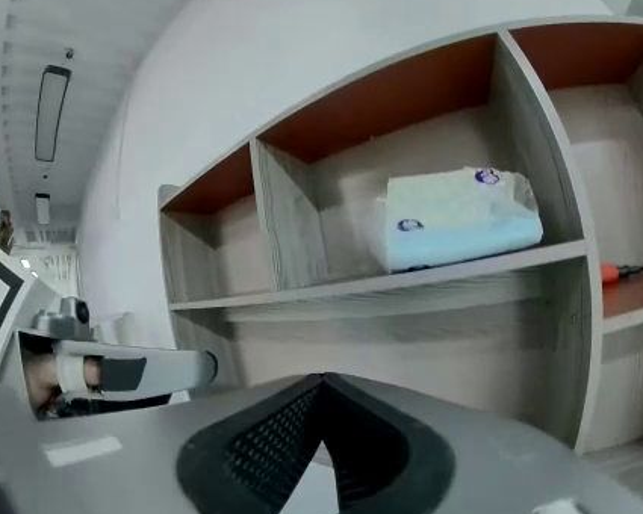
| viewer distance to the spot at (x=436, y=265) | 17.6 cm |
| viewer distance to the spot at (x=500, y=232) | 15.3 cm |
| viewer distance to the spot at (x=498, y=301) | 24.0 cm |
| viewer distance to the spot at (x=418, y=92) | 23.1 cm |
| viewer distance to the spot at (x=117, y=304) | 114.8 cm |
